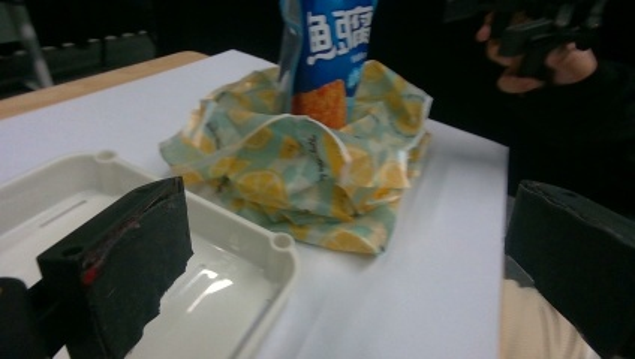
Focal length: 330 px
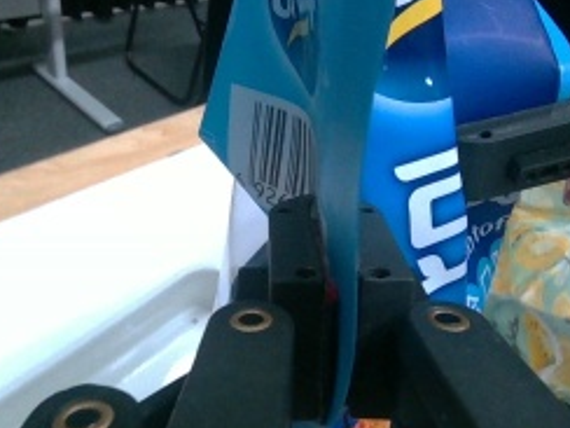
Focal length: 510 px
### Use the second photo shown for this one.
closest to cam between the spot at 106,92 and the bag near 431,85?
The bag near 431,85.

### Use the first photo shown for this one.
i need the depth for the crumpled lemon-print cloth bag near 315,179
0.226 m.

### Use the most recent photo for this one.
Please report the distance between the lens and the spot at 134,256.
0.387 m.

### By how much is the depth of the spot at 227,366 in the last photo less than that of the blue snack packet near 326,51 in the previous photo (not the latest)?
0.209 m.

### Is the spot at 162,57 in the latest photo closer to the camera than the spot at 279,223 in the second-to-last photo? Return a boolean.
False

